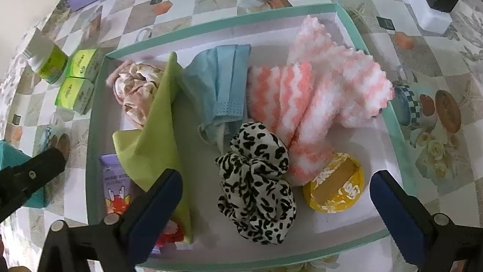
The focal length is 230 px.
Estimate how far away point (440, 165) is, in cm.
17.9
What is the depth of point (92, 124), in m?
0.18
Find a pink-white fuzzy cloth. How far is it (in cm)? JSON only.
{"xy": [321, 84], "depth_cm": 16.5}
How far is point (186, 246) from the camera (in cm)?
15.9
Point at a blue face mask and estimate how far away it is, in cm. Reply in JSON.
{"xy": [220, 80], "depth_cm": 18.7}
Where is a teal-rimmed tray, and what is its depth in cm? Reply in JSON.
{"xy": [395, 124], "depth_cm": 17.2}
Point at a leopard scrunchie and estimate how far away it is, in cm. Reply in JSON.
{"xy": [257, 176], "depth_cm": 13.5}
